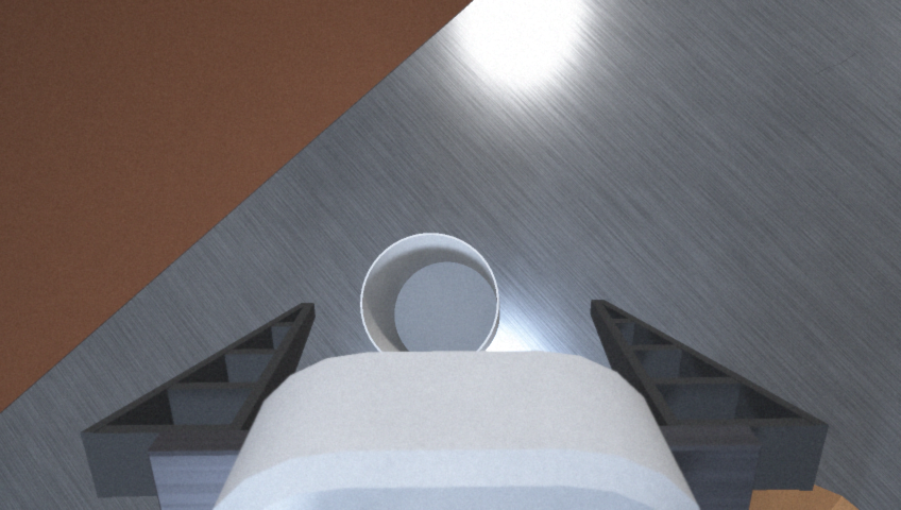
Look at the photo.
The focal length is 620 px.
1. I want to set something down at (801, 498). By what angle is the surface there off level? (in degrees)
90°.
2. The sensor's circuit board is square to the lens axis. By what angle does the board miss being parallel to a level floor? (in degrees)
11°.
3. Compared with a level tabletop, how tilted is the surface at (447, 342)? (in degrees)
0°.
